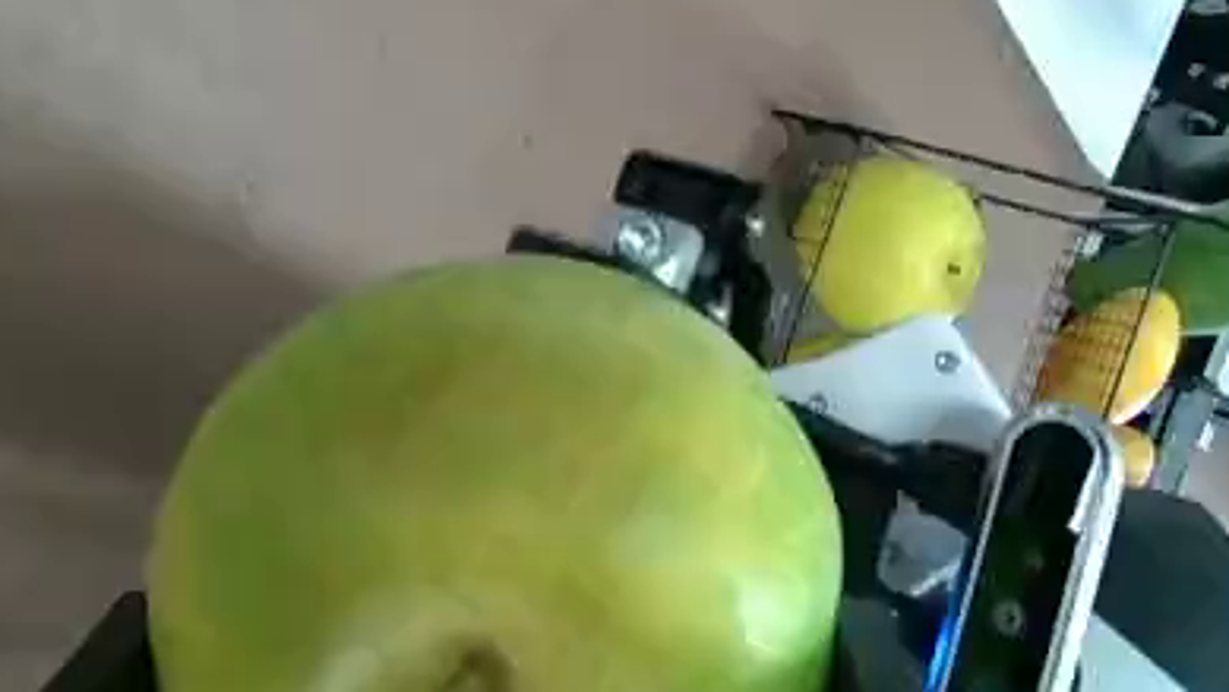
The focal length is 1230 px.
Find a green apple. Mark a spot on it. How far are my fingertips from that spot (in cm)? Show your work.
Where the fingertips would meet: pixel (509, 627), depth ≈ 15.6 cm
Green apple: pixel (497, 608), depth ≈ 11.4 cm
Ahead = object depth - fingertip depth = 11.4 - 15.6 = -4.2 cm
Right of the fingertips ≈ 0.1 cm
Down from the fingertips ≈ -1.5 cm
Distance = √(ahead² + right² + down²) = √((-4.2)² + 0.1² + (-1.5)²) = 4.5 cm
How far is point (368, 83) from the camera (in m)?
0.532
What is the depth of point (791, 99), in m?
0.778
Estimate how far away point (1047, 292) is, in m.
1.158
